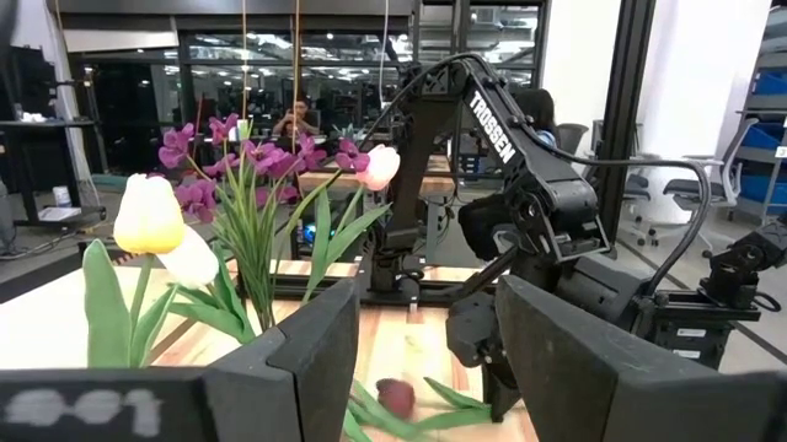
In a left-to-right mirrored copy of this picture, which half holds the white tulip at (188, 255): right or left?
right
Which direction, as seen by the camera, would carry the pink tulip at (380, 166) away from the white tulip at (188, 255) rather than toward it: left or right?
right
